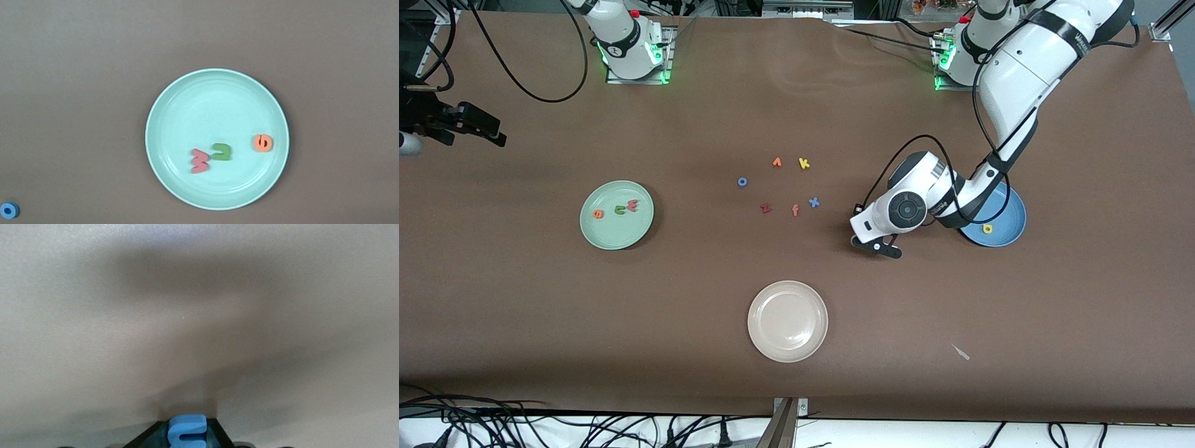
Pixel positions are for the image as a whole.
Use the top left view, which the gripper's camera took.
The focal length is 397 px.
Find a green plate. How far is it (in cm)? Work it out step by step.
Position in the image: (216, 100)
Edge pixels: (145, 139), (288, 139)
Apparent size = 288 - 145 = 143 px
Physical size ≈ 19.9 cm
Distance = focal length · physical size / apparent size = 397 · 19.9 / 143 = 55.2 cm
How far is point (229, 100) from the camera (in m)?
0.553
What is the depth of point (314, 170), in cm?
57.5
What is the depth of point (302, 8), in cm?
53.5
